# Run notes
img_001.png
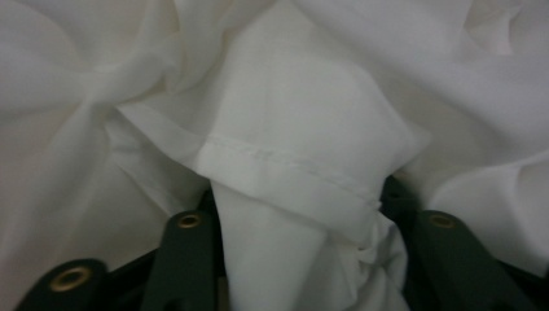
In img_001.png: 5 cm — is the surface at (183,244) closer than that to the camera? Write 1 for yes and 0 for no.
0
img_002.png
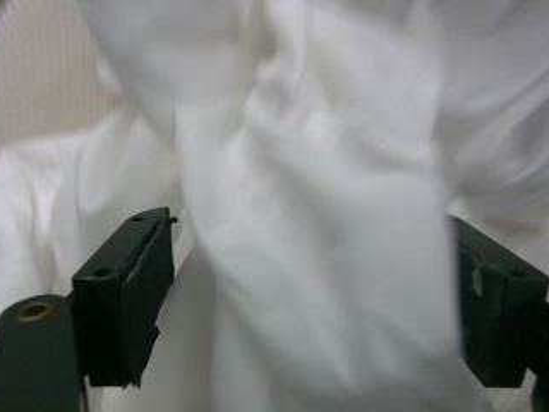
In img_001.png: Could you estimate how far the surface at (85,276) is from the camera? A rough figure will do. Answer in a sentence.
From where the picture was taken, the surface at (85,276) is about 6 cm away.
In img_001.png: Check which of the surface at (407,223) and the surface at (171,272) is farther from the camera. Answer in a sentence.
Out of the surface at (407,223) and the surface at (171,272), the one further from the camera is the surface at (407,223).
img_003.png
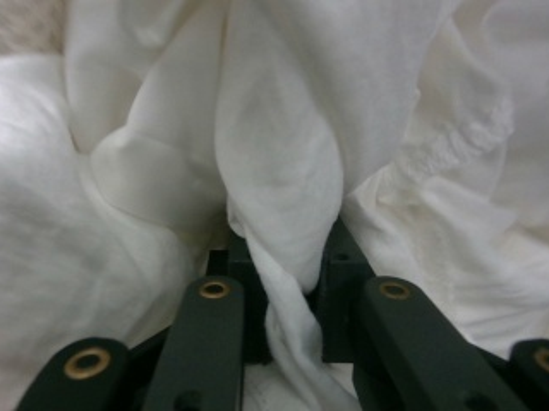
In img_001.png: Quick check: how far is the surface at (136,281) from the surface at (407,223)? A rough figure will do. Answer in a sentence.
A straight line from the surface at (136,281) to the surface at (407,223) would be 7 cm long.
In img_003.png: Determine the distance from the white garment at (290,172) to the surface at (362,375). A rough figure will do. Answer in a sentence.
The segment joining the white garment at (290,172) and the surface at (362,375) has a length of 4 cm.
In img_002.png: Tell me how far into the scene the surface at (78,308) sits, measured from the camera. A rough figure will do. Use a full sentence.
The distance from the camera to the surface at (78,308) comes out to 7 cm.
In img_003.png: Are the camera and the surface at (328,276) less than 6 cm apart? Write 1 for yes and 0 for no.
0
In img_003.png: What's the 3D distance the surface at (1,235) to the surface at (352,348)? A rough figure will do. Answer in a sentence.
The surface at (352,348) lies at a distance from the surface at (1,235) of about 8 cm.
